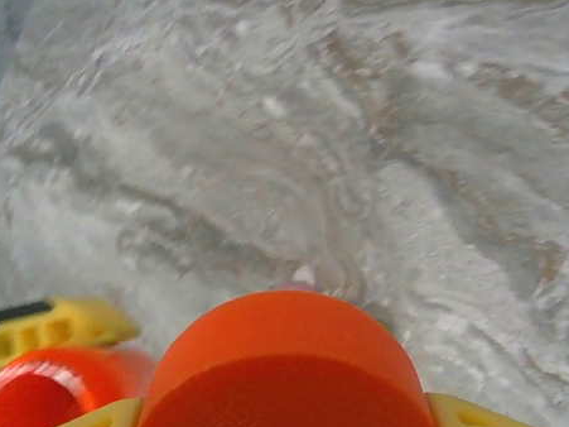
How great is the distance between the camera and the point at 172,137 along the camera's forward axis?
21.78 inches

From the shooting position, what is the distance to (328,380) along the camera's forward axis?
6.5 centimetres

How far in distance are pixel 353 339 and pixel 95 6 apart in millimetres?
712

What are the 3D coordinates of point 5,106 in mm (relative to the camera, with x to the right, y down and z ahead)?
(-385, -147, 679)

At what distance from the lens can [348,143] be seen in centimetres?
47.1

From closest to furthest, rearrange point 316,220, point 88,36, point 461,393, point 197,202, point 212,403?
1. point 212,403
2. point 461,393
3. point 316,220
4. point 197,202
5. point 88,36

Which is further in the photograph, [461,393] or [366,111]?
[366,111]

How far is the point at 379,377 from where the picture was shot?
6.5 cm

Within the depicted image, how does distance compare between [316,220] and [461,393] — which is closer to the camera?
[461,393]

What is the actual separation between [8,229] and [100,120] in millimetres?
182

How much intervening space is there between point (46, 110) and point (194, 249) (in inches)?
12.35

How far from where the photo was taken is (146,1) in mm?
628

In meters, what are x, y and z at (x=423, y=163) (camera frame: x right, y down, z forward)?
(0.122, -0.044, 0.439)

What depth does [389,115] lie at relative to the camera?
464 millimetres

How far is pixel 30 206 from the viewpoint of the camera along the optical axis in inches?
23.97

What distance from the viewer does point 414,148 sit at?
446 mm

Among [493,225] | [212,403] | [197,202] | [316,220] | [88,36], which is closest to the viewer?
[212,403]

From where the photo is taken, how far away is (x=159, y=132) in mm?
563

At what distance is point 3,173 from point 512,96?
0.608 metres

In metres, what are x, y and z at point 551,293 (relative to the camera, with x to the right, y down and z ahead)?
(0.204, 0.061, 0.373)

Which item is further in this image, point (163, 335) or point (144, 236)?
point (144, 236)

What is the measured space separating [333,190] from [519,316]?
7.48 inches

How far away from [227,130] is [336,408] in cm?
48.0
